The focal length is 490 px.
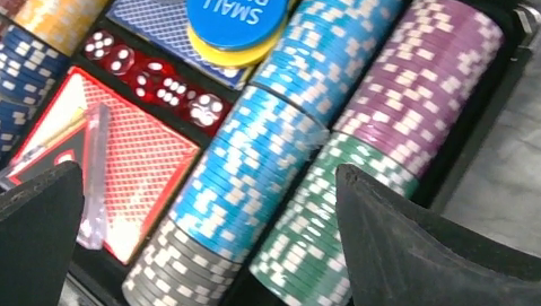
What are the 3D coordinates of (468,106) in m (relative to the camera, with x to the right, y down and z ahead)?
(0.080, -0.019, 0.206)

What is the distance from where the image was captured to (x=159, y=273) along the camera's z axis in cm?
20.2

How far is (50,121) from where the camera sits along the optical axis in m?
0.25

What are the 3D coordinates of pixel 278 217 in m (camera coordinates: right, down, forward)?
(0.003, 0.027, 0.217)

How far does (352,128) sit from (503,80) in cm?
6.2

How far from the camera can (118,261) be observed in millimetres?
229

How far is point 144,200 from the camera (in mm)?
232

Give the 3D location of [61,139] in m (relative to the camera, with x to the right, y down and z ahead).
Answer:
(-0.105, -0.007, 0.238)

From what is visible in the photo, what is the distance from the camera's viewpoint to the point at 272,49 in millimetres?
219

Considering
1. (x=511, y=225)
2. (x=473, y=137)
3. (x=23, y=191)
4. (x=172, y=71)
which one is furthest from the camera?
(x=172, y=71)

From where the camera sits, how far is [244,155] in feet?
0.67

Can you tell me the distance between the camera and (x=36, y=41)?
0.818 ft

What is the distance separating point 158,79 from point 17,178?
8.7 cm

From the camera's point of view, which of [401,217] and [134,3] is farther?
[134,3]

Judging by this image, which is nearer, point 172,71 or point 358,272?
point 358,272

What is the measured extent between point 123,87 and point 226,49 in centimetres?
6.6

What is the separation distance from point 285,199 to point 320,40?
0.07m

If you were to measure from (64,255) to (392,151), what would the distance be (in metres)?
0.12

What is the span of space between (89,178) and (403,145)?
0.14 m

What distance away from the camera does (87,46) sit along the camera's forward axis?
0.846ft

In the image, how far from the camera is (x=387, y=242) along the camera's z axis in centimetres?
10.3

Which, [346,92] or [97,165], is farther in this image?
[97,165]

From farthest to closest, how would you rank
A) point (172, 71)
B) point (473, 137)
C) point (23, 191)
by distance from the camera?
point (172, 71) > point (473, 137) > point (23, 191)
